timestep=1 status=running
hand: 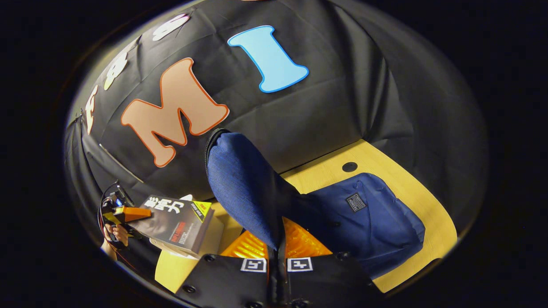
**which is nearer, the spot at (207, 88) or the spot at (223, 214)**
the spot at (207, 88)

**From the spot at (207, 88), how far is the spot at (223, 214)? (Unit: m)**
0.549 m

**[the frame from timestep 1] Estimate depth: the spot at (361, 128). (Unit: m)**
0.466 m

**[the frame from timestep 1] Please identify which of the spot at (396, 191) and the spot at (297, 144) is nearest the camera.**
the spot at (396, 191)

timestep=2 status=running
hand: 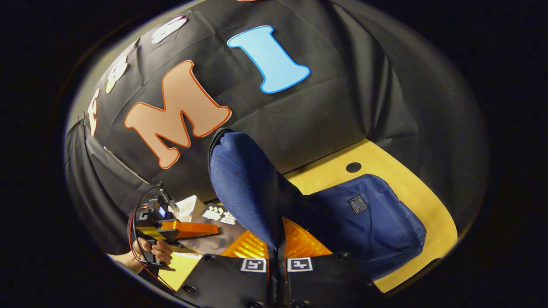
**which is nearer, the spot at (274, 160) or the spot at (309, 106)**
the spot at (309, 106)

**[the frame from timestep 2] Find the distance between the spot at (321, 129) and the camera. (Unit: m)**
0.439 m

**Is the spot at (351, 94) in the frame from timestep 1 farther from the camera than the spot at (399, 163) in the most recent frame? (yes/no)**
yes

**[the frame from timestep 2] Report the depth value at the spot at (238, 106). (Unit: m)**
0.391 m

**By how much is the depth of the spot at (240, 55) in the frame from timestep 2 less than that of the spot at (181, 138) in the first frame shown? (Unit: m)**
0.078 m

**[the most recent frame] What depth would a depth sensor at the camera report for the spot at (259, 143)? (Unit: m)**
0.443 m

